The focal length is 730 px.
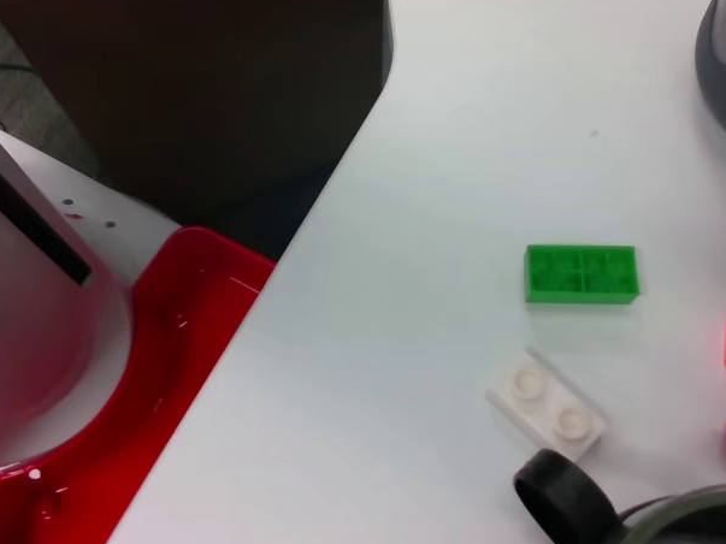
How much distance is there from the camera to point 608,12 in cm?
26.9

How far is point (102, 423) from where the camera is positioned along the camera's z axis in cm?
64.9

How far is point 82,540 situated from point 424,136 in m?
0.574

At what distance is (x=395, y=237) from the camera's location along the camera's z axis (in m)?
0.236

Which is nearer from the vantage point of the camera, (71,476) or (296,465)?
(296,465)

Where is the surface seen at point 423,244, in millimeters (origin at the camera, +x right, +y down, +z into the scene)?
(19, -9, 235)

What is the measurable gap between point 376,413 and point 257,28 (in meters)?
0.633

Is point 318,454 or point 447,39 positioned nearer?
point 318,454

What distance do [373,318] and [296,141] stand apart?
753mm

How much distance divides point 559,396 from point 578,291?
1.26 inches

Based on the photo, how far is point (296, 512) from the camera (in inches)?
8.08

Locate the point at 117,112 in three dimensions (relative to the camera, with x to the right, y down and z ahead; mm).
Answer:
(-270, -176, 816)

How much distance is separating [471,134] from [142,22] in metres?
0.564

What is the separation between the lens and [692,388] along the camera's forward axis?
0.703ft

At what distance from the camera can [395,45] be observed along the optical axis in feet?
0.873

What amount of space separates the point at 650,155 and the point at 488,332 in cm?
8.5

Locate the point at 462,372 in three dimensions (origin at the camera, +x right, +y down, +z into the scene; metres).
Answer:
(0.030, 0.030, 0.218)

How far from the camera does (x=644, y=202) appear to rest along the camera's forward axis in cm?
23.9

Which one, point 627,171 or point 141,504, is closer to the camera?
point 141,504

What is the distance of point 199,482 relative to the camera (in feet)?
0.688

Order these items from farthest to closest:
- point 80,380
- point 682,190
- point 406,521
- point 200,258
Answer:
point 200,258 > point 80,380 > point 682,190 > point 406,521

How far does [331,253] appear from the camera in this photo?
23.5 cm

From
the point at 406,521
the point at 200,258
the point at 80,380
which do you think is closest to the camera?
the point at 406,521
